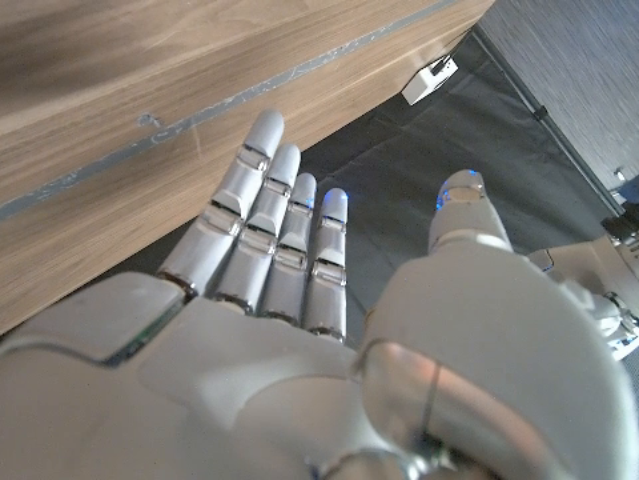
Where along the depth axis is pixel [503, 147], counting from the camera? 88.8 centimetres
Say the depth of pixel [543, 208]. 86.9 centimetres
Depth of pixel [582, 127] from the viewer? 179.1 centimetres
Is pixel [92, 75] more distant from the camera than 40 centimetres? no
